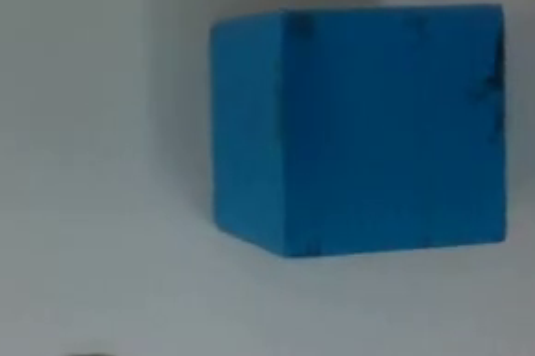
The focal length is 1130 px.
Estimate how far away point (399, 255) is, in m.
0.28
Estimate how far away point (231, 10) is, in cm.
27.1
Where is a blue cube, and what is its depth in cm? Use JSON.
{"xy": [358, 118], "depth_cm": 22.6}
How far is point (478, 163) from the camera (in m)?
0.23
